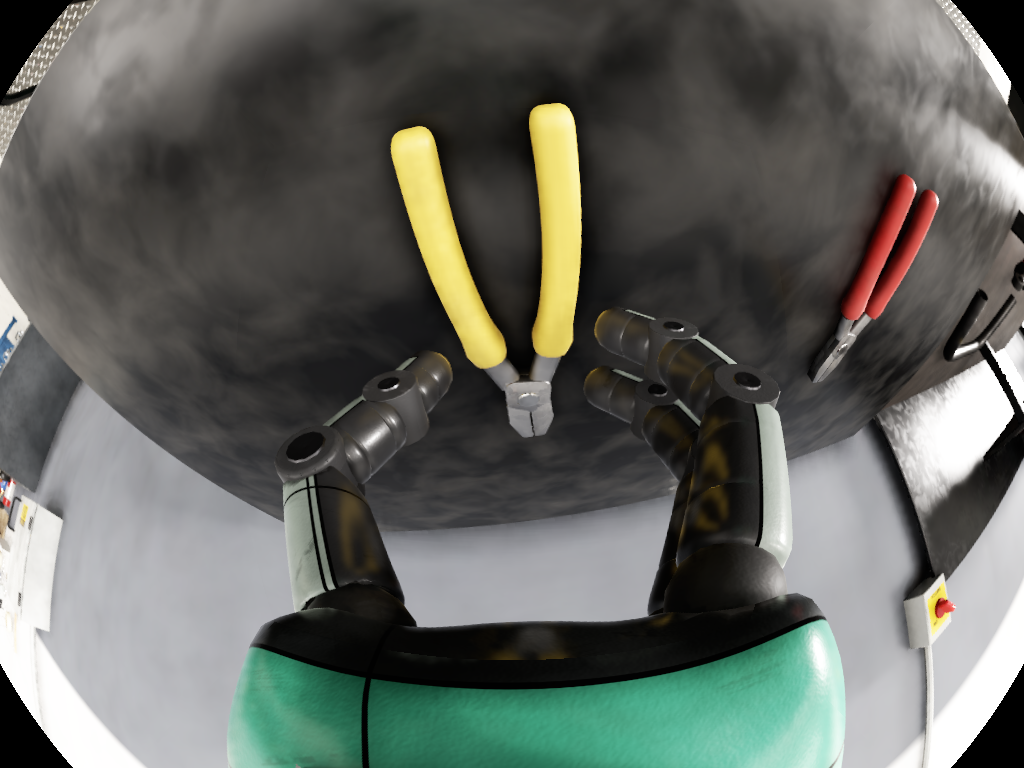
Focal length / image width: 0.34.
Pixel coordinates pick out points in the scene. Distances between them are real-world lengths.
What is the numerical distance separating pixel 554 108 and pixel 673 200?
2.35 inches

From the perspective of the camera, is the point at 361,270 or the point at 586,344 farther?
the point at 586,344

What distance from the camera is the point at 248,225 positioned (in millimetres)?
96

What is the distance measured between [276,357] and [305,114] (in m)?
0.121

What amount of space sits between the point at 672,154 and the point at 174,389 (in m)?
0.300

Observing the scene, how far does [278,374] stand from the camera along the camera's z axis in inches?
6.41

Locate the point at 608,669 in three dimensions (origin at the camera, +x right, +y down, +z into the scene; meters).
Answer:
(0.009, 0.026, 0.024)

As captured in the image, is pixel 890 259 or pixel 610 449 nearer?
pixel 890 259

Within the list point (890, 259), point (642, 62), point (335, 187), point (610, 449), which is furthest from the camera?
point (610, 449)

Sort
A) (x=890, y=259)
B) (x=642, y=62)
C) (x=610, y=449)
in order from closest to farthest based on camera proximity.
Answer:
(x=642, y=62), (x=890, y=259), (x=610, y=449)

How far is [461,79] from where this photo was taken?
0.240ft

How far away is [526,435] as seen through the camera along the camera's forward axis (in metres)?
0.209

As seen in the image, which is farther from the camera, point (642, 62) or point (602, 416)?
point (602, 416)

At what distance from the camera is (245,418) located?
0.192 metres

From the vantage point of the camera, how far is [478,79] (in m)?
0.074

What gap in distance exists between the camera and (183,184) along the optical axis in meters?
0.073

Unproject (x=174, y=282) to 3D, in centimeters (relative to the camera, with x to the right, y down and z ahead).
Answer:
(-15.5, -4.7, 10.4)

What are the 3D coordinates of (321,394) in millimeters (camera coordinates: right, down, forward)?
(-109, 6, 180)

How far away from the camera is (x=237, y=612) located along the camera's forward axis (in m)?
0.356

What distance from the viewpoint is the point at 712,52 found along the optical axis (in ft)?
0.204

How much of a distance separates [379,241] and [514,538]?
40.2 cm

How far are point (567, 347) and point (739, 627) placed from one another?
131 mm

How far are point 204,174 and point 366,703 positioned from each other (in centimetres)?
15.1
